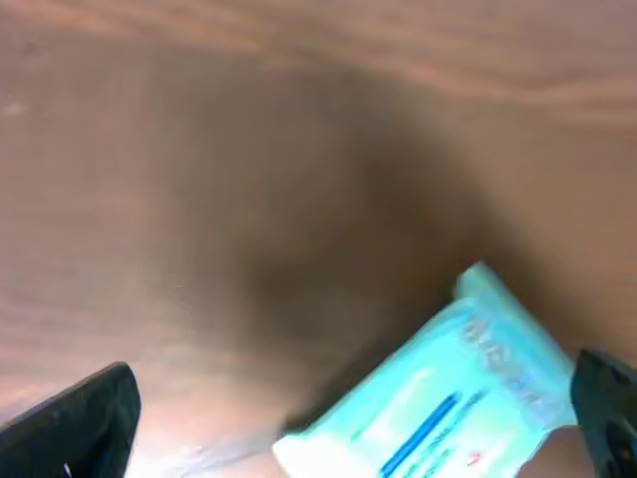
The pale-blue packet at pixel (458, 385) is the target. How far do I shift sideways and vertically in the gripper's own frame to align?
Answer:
right: 5.0 centimeters, down: 7.0 centimeters
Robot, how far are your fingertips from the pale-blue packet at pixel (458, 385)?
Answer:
11.5 centimeters
